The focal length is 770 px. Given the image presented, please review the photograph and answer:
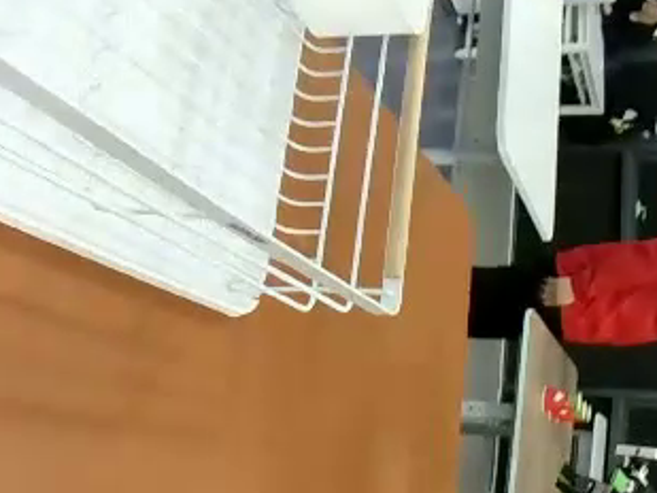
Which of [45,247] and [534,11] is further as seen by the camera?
[534,11]

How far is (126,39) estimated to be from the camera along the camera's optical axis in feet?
1.627

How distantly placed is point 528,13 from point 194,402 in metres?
1.253

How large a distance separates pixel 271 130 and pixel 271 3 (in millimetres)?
117

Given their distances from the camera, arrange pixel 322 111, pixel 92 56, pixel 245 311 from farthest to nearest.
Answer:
pixel 322 111, pixel 245 311, pixel 92 56

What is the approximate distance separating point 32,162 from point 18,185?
0.016m

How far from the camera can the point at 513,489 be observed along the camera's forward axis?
2.000 meters

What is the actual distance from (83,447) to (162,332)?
0.353 ft

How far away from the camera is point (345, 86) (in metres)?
0.778

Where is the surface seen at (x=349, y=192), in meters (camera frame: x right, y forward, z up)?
(0.022, 0.828, 0.058)

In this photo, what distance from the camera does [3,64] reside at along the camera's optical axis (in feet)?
0.770

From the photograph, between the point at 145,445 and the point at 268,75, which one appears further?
the point at 268,75

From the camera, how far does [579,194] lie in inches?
212.68

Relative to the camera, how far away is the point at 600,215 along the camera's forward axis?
5272 mm

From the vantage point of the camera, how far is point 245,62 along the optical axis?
2.080ft

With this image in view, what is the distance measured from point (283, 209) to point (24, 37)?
0.328m

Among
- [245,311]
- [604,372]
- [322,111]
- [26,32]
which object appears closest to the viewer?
[26,32]

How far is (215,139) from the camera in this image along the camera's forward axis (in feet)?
1.963

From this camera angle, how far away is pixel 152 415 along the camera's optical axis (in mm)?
516

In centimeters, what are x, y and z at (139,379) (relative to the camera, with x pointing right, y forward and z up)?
(-12.9, 50.7, -8.7)

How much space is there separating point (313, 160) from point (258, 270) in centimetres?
15.1

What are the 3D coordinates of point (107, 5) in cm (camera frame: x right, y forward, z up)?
(-14.6, 47.7, 15.9)
